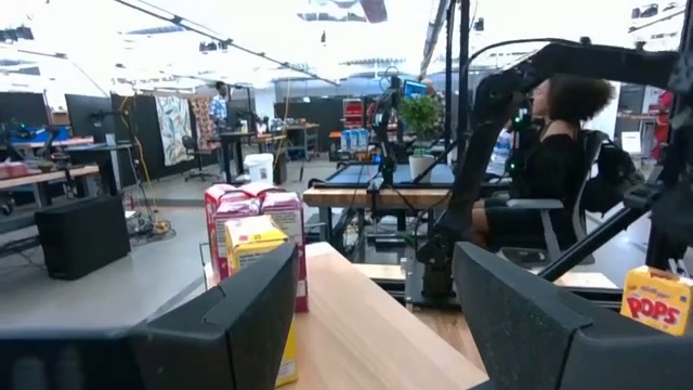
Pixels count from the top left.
Projected onto the approach axis, the distance from the fingertips to the red box at pixel <283, 205> comes to 23.5 cm.
Aligning the TCP with the red box at pixel <283, 205> requires a shift to the left.
